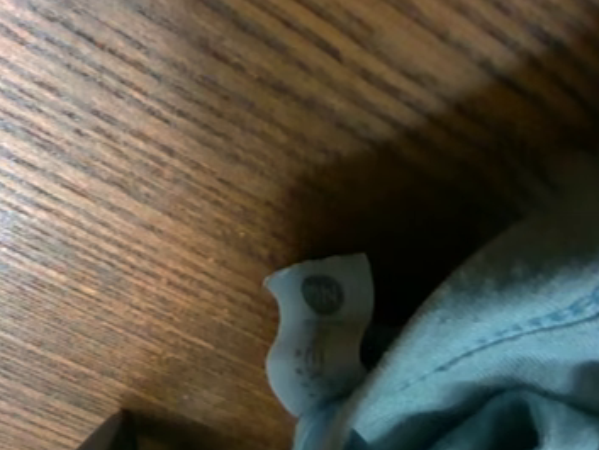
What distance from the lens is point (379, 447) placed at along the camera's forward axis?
0.297ft

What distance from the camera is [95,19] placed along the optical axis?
66 mm

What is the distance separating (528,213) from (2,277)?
0.078 meters

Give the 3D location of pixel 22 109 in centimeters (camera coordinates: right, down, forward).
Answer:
(-3.7, -1.5, 7.0)

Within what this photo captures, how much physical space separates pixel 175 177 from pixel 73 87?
0.058ft

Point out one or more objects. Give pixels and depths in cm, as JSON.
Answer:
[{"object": "small white label", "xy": [314, 321], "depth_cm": 8.3}]

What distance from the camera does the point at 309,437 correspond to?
8.6 cm

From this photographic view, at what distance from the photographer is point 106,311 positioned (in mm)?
83

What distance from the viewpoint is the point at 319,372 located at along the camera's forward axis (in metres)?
0.084

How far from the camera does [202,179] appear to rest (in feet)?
0.249

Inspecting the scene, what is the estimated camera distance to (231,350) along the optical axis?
8.8 centimetres

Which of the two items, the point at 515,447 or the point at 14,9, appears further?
the point at 515,447

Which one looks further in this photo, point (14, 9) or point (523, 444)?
point (523, 444)

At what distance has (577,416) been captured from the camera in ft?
0.293

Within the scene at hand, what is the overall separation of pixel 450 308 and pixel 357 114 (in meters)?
0.029

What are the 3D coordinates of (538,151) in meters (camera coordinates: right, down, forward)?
(0.032, -0.010, 0.079)
